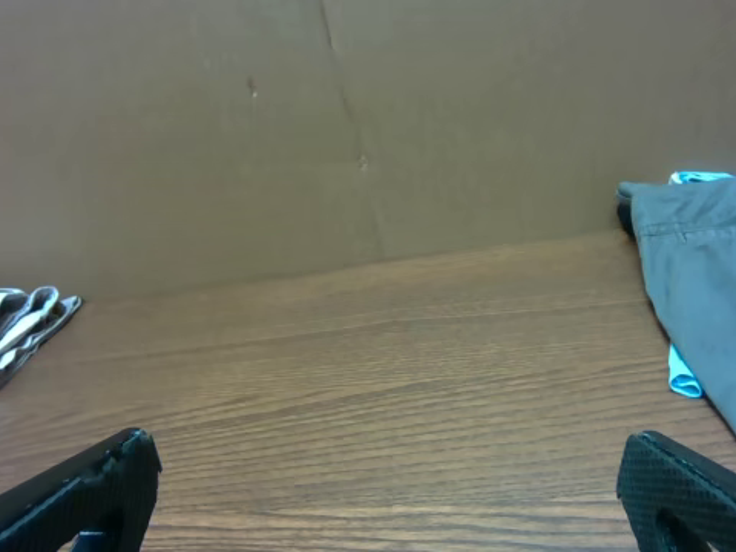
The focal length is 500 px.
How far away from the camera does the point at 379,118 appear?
0.560m

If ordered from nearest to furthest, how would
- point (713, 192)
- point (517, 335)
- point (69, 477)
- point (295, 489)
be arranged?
point (69, 477), point (295, 489), point (517, 335), point (713, 192)

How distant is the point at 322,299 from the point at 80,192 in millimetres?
352

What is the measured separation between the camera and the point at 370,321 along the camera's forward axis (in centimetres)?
52.0

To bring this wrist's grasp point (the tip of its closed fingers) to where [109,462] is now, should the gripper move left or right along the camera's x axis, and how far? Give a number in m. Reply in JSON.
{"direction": "left", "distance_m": 0.045}

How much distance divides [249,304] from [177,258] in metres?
0.143

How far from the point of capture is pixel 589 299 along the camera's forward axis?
18.23 inches

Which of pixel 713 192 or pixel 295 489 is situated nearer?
pixel 295 489

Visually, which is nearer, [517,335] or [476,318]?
[517,335]

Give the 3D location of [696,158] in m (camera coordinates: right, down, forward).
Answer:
(0.372, -0.133, 0.542)

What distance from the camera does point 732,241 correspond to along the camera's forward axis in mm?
406

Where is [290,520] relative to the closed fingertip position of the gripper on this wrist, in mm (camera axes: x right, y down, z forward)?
(-52, 120, 221)

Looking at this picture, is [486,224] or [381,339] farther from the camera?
[486,224]

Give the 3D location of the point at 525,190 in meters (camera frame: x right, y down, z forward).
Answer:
(0.186, -0.101, 0.580)

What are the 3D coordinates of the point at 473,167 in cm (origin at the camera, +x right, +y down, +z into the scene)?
(12.3, -12.6, 57.4)

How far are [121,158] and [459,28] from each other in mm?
428

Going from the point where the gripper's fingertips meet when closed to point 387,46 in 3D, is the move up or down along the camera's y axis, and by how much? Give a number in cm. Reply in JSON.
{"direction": "up", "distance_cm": 27.7}

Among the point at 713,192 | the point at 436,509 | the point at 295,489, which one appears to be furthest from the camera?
the point at 713,192

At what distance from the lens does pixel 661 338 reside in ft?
1.277

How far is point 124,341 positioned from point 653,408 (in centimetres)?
55.8

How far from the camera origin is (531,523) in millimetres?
275

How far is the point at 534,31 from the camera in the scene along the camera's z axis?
501 mm

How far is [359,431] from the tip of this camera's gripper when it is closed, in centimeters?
29.2

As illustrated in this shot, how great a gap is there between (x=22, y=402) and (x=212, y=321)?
20.4cm

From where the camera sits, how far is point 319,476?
1.130ft

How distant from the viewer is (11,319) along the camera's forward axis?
65.2cm

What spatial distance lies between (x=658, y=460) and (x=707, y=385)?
0.976ft
